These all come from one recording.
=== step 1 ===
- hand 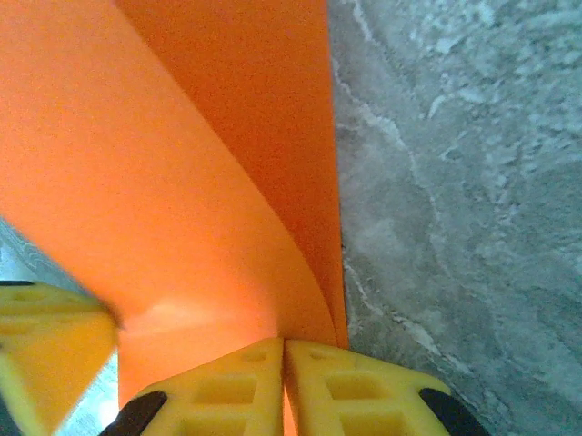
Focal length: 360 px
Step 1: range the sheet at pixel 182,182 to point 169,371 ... 6.7 cm
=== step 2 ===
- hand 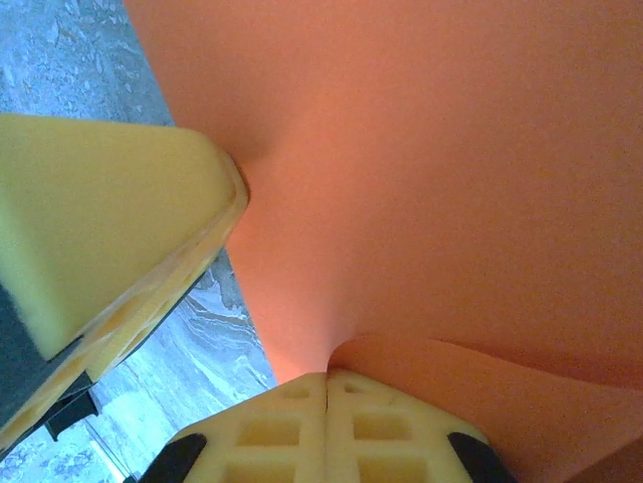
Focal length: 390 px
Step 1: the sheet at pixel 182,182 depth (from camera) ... 7.3 cm
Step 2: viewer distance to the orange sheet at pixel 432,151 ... 5.7 cm
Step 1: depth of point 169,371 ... 10.9 cm
